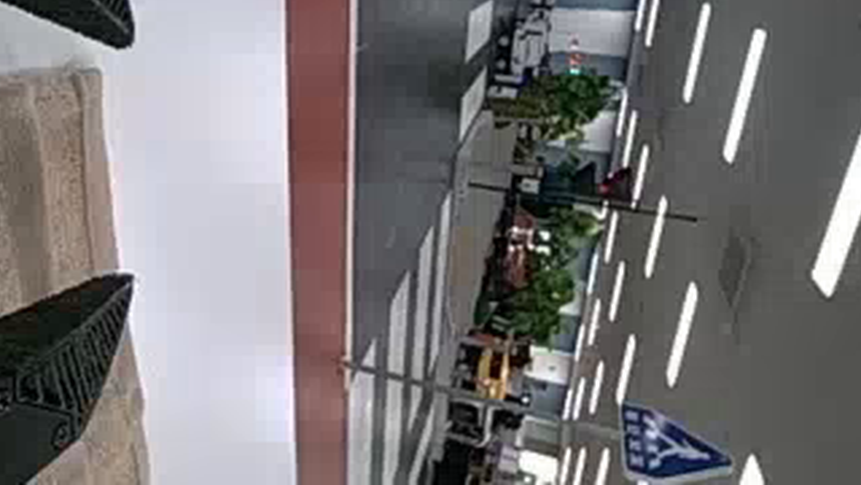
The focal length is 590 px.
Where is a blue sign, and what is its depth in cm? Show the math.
Position in the image: (668, 456)
Endpoints: (622, 444), (708, 444)
Apparent span = 708 - 622 = 86 px
Real span ≈ 41.5 cm
Depth = focal length × real span / apparent span = 590 × 41.5 / 86 = 284.7 cm
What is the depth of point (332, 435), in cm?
359.5
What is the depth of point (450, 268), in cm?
720.5
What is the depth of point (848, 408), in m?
3.06
